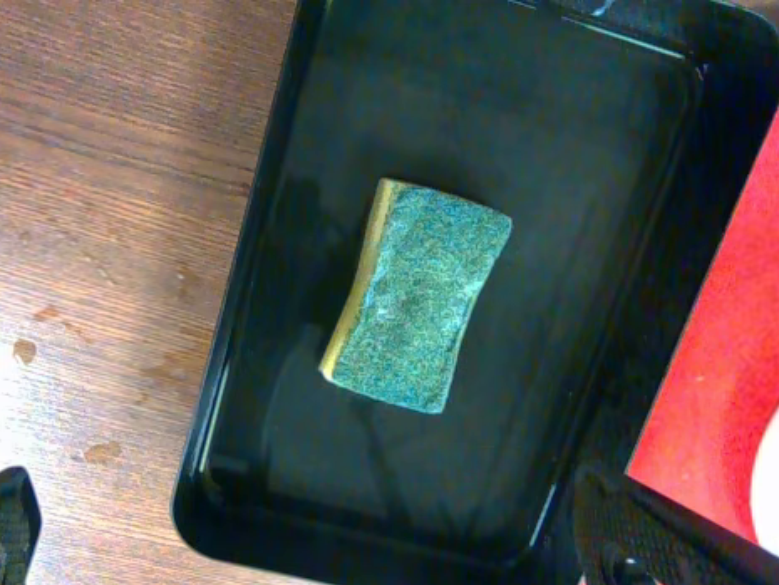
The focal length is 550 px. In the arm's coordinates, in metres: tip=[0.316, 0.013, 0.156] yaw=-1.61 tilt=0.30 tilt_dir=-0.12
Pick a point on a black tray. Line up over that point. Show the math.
Black tray: pixel (580, 118)
Where the gripper would land: (298, 318)
Offset right in the image ≈ 0.128 m
Offset up in the image ≈ 0.094 m
Image right, in the arm's axes = (cos(yaw), sin(yaw)) = (cos(-1.61), sin(-1.61)) = (-0.039, -0.999)
Image up, in the arm's axes = (-sin(yaw), cos(yaw)) = (0.999, -0.039)
Move = offset right · image right + offset up · image up = 0.128 · (-0.039, -0.999) + 0.094 · (0.999, -0.039) = (0.089, -0.132) m
New position = tip + move = (0.316, 0.013) + (0.089, -0.132) = (0.405, -0.119) m
Length of the move = √(0.089² + (-0.132)²) = 0.159 m
Lined up before the move (within 0.02 m)? 0.159 ≥ 0.02, so no
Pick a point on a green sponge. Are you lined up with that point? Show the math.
Green sponge: pixel (438, 235)
Where the gripper would land: (298, 318)
Offset right in the image ≈ 0.058 m
Offset up in the image ≈ 0.040 m
Image right, in the arm's axes = (cos(yaw), sin(yaw)) = (cos(-1.61), sin(-1.61)) = (-0.039, -0.999)
Image up, in the arm's axes = (-sin(yaw), cos(yaw)) = (0.999, -0.039)
Move = offset right · image right + offset up · image up = 0.058 · (-0.039, -0.999) + 0.040 · (0.999, -0.039) = (0.038, -0.060) m
New position = tip + move = (0.316, 0.013) + (0.038, -0.060) = (0.354, -0.047) m
Length of the move = √(0.038² + (-0.060)²) = 0.071 m
Lined up (within 0.02 m)? 0.071 ≥ 0.02, so no
